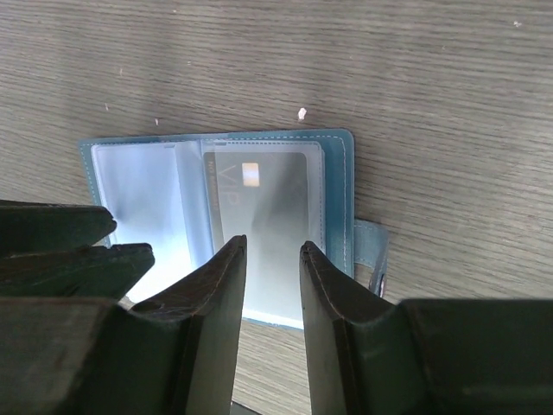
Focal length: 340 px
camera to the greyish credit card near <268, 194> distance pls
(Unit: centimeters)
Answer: About 15.8 centimetres
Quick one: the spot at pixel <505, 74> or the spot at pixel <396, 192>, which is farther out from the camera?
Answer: The spot at pixel <396, 192>
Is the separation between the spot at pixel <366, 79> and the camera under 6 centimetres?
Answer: Nope
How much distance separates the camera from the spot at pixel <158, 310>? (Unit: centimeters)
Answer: About 7.2 centimetres
